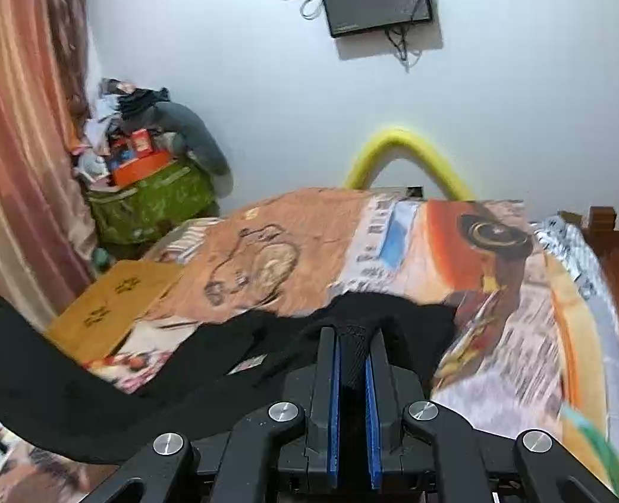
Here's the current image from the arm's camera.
As seen in the photo, which lies farther from the camera: the spot at pixel (292, 3) or the spot at pixel (451, 337)? Reply in plain English.
It's the spot at pixel (292, 3).
The spot at pixel (503, 454) is how far from the spot at pixel (560, 130), in cm? Reply in plain English.
roughly 145.3 cm
Quick one: depth of the spot at pixel (560, 130), in cm? Reply in plain English.
I'd estimate 109.2 cm.
Tell which is farther away: the spot at pixel (363, 216) or the spot at pixel (503, 454). Reply in plain English.
Looks like the spot at pixel (363, 216).
